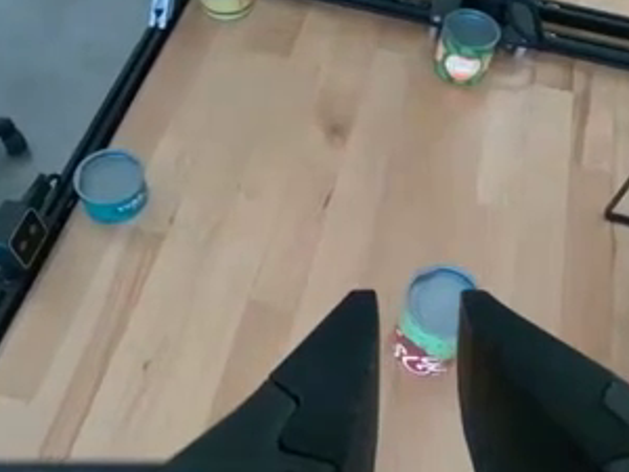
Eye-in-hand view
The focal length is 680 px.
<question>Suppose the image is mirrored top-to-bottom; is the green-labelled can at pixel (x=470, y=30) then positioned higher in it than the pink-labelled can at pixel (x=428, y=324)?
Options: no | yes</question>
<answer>no</answer>
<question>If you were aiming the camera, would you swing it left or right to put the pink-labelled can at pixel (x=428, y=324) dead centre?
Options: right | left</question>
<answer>right</answer>
